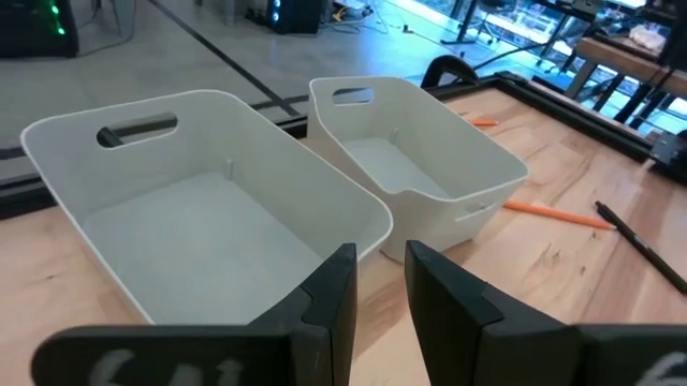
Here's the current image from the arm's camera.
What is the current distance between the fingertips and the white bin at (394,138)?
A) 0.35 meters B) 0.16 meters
A
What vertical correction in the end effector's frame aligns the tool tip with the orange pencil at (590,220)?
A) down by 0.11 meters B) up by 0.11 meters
A
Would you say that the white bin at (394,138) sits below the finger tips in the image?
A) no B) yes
A
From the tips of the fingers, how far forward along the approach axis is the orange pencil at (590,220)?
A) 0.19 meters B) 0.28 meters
B
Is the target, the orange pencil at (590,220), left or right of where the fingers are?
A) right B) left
A
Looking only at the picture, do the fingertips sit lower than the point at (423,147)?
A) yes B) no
A
